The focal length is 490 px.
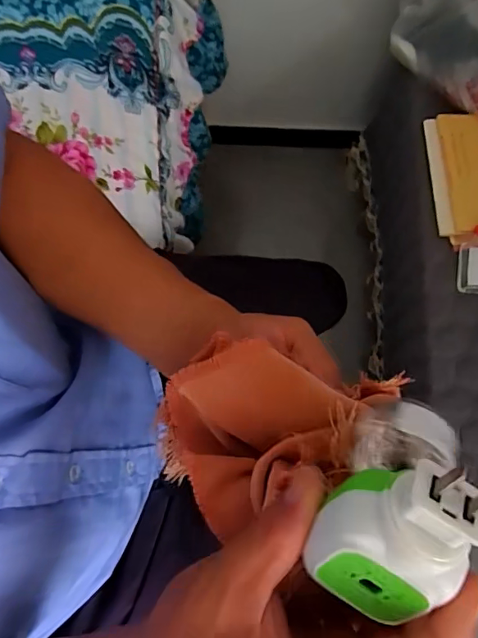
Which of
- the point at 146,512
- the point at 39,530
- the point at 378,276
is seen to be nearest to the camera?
the point at 39,530

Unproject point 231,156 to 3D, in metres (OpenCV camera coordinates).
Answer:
(-0.016, -0.437, 1.321)

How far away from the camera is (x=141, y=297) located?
1.142 feet

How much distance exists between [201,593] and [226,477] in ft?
0.21

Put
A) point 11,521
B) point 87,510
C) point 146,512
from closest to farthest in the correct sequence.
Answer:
1. point 11,521
2. point 87,510
3. point 146,512

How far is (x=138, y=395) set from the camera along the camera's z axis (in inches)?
18.53

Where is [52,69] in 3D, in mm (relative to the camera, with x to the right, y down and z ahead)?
(-272, -365, 728)

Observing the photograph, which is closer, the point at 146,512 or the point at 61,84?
the point at 146,512

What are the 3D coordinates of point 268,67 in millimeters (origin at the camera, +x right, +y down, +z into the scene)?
(70, -563, 1098)

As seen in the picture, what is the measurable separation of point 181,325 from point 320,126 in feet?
3.32

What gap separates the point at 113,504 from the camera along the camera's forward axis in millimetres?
391

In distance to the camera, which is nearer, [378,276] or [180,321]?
[180,321]

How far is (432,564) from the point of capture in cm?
16.0

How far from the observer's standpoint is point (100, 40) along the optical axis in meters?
0.70

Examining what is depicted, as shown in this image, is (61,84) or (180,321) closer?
(180,321)

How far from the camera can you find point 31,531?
0.979ft

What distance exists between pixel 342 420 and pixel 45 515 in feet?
0.65

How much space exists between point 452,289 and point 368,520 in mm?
553

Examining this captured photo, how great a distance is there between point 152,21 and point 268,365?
2.095 ft

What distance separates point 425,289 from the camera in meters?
0.64

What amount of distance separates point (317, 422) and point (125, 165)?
0.55 m

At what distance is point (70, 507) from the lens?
0.34 metres

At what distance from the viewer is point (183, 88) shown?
74.3 cm
